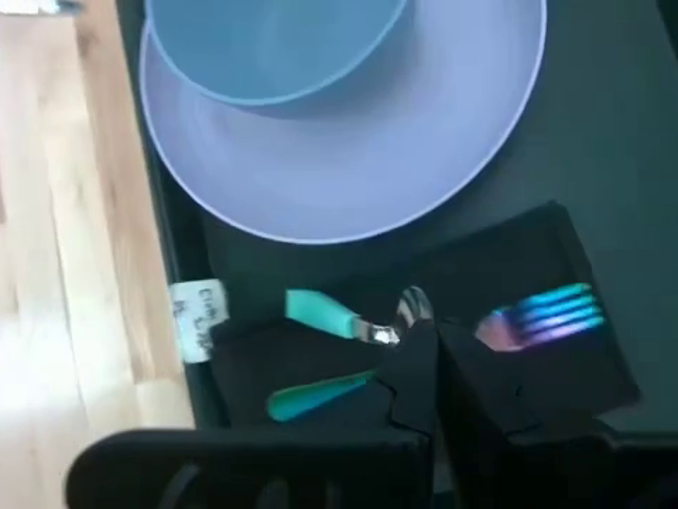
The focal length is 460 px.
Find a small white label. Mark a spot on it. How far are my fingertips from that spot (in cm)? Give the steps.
Where the fingertips would meet: pixel (434, 335), depth ≈ 10.9 cm
Small white label: pixel (198, 296), depth ≈ 29.1 cm
Ahead = object depth - fingertip depth = 29.1 - 10.9 = 18.2 cm
Right of the fingertips ≈ -13.2 cm
Down from the fingertips ≈ 0.6 cm
Distance = √(ahead² + right² + down²) = √(18.2² + (-13.2)² + 0.6²) = 22.5 cm
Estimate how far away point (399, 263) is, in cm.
28.3
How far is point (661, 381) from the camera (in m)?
0.25
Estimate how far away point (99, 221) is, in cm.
33.4
